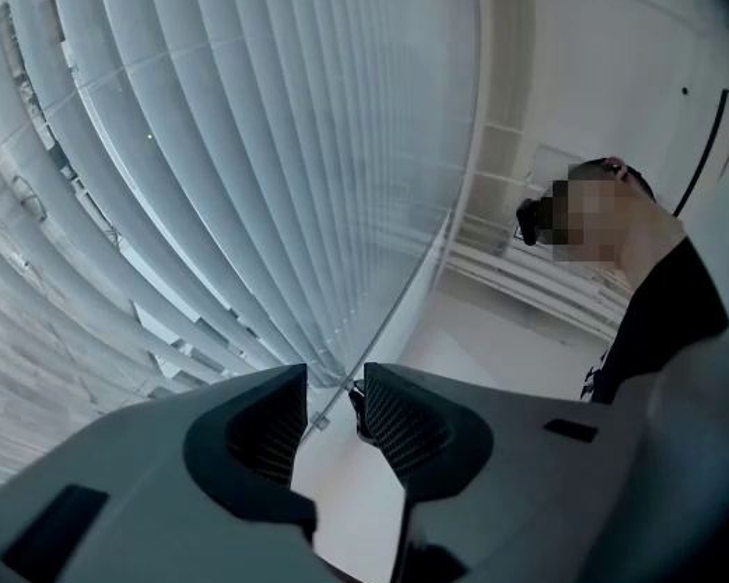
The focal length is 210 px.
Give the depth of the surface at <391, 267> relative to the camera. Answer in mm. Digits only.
464
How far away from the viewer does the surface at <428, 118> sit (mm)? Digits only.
333
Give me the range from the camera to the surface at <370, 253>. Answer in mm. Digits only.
343
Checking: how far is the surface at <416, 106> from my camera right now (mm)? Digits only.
272
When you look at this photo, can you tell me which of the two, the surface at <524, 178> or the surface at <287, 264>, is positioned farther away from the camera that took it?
surface at <524, 178>
